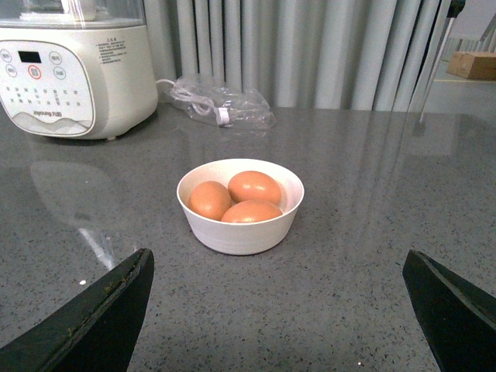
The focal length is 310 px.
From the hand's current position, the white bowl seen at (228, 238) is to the left.
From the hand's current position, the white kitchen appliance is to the left.
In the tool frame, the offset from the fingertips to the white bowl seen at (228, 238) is 2.5 centimetres left, 9.5 centimetres down and 12.7 centimetres forward.
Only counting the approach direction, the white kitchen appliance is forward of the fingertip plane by 36.4 centimetres.
